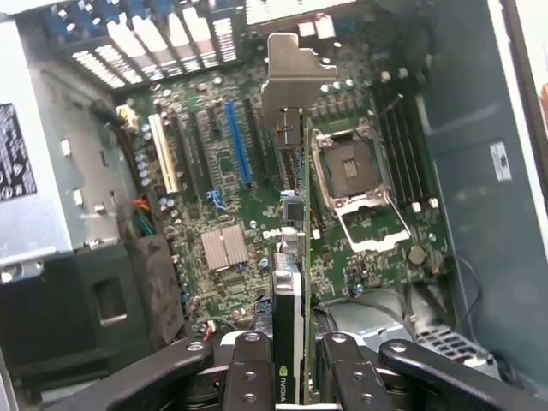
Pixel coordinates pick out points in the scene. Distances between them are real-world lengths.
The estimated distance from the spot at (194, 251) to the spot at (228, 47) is 21.7 cm.
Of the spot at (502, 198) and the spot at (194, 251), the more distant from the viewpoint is the spot at (194, 251).
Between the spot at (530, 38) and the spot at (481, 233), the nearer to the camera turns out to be the spot at (530, 38).
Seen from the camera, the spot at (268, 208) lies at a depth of 37.9 cm.
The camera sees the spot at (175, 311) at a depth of 33.0 cm.
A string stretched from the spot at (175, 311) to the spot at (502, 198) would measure 31.3 cm.
